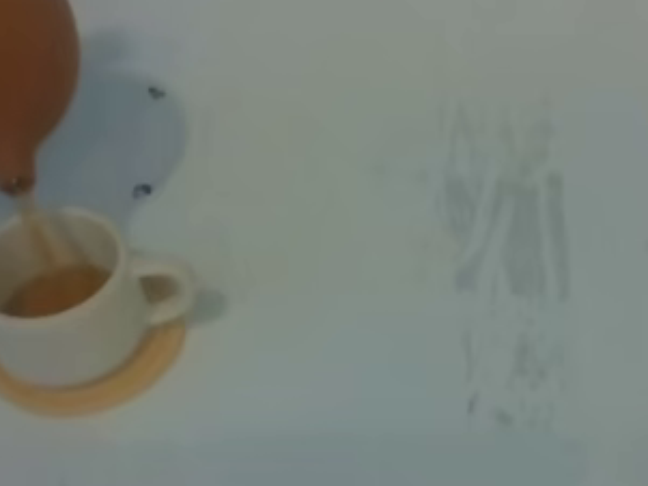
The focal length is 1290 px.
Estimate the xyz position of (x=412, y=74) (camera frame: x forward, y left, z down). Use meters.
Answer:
(0.559, -0.038, -0.072)

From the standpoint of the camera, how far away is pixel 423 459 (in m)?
0.415

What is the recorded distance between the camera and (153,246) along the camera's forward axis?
49.9 centimetres

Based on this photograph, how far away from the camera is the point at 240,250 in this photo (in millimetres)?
493

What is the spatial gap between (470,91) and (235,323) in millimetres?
154

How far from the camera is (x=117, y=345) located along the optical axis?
438 mm

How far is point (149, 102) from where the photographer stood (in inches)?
22.12

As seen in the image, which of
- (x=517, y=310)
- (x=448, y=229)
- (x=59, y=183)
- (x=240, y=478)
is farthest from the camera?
(x=59, y=183)

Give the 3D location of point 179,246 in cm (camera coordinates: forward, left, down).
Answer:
(49.7, 5.5, 0.1)

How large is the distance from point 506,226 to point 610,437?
0.104 meters

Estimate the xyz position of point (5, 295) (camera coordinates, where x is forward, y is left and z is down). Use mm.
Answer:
(447, 109, 18)

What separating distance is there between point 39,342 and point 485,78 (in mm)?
230

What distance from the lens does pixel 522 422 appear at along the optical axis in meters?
0.421

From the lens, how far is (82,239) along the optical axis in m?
0.455

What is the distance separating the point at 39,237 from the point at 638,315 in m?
0.210

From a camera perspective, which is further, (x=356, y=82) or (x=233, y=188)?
(x=356, y=82)

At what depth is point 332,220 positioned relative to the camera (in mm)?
499

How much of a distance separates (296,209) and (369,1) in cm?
13.8

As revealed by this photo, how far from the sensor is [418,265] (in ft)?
1.566

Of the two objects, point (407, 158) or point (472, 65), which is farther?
point (472, 65)

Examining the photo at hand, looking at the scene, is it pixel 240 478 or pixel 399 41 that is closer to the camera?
pixel 240 478

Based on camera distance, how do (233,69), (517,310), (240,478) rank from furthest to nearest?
(233,69)
(517,310)
(240,478)

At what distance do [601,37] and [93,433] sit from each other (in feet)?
0.914
